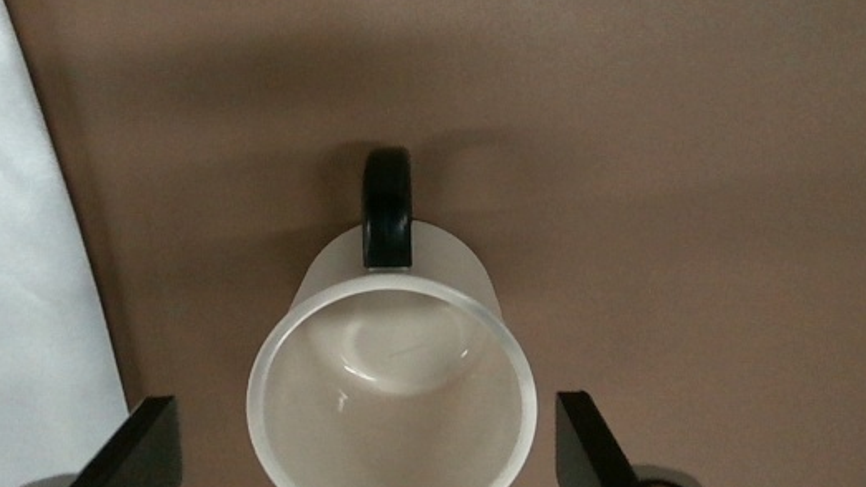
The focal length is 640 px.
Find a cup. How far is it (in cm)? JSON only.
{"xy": [391, 403], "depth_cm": 29.0}
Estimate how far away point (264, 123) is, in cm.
27.3
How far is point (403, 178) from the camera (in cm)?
22.2
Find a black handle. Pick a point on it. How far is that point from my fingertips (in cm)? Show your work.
Where the fingertips would meet: pixel (368, 403), depth ≈ 16.4 cm
Black handle: pixel (386, 174), depth ≈ 22.3 cm
Ahead = object depth - fingertip depth = 22.3 - 16.4 = 5.9 cm
Right of the fingertips ≈ 0.2 cm
Down from the fingertips ≈ -5.8 cm
Distance = √(ahead² + right² + down²) = √(5.9² + 0.2² + (-5.8)²) = 8.3 cm
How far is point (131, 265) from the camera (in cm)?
28.7
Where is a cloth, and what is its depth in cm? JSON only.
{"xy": [0, 395], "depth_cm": 29.9}
